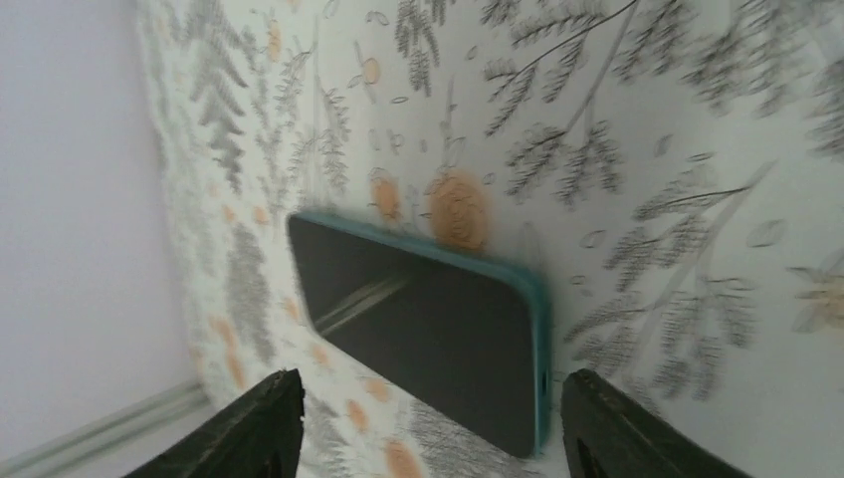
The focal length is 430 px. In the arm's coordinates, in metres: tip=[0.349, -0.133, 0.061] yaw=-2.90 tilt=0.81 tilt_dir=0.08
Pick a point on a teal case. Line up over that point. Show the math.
Teal case: pixel (517, 276)
Going straight down, the gripper lands at: (541, 323)
Error right in the image ≈ -0.009 m
Error up in the image ≈ 0.012 m
Image right, in the arm's axes = (cos(yaw), sin(yaw)) = (cos(-2.90), sin(-2.90)) = (-0.971, -0.239)
Image up, in the arm's axes = (-sin(yaw), cos(yaw)) = (0.239, -0.971)
Move = error right * image right + error up * image up = -0.009 * (-0.971, -0.239) + 0.012 * (0.239, -0.971) = (0.012, -0.010) m
Target = tip + move = (0.349, -0.133) + (0.012, -0.010) = (0.361, -0.143) m
Length of the move = sqrt(0.012^2 + (-0.010)^2) = 0.016 m
Lined up before the move (within 0.02 m)? 0.016 < 0.02, so yes
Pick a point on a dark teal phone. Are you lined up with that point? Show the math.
Dark teal phone: pixel (435, 313)
Going straight down, the gripper lands at: (541, 323)
Error right in the image ≈ -0.041 m
Error up in the image ≈ -0.011 m (measured parallel to the ground, though from here the point appears above the landing spot)
Image right, in the arm's axes = (cos(yaw), sin(yaw)) = (cos(-2.90), sin(-2.90)) = (-0.971, -0.239)
Image up, in the arm's axes = (-sin(yaw), cos(yaw)) = (0.239, -0.971)
Move = error right * image right + error up * image up = -0.041 * (-0.971, -0.239) + (-0.011) * (0.239, -0.971) = (0.037, 0.020) m
Target = tip + move = (0.349, -0.133) + (0.037, 0.020) = (0.386, -0.113) m
Length of the move = sqrt(0.037^2 + 0.020^2) = 0.042 m
Lined up (within 0.02 m)? 0.042 >= 0.02, so no
